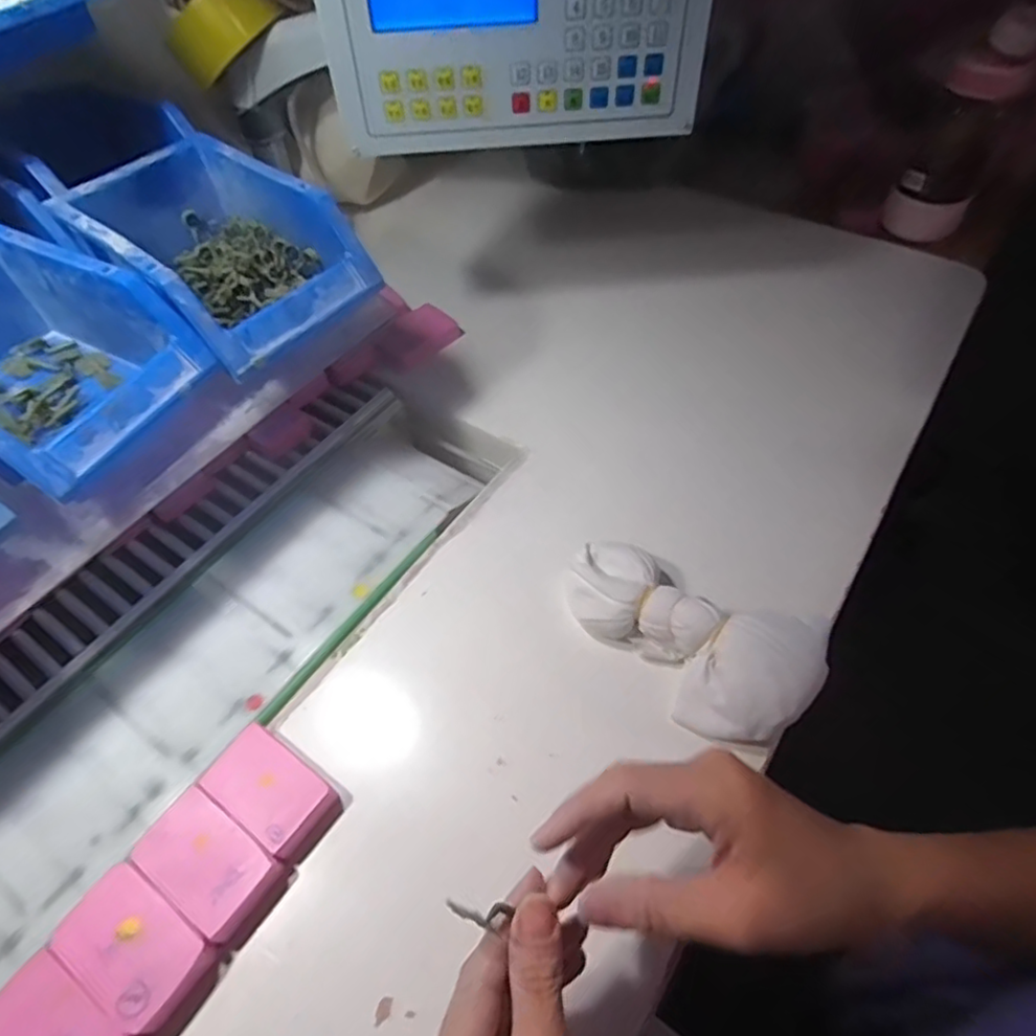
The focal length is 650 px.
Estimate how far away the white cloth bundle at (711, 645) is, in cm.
40.1
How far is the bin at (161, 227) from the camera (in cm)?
43.9
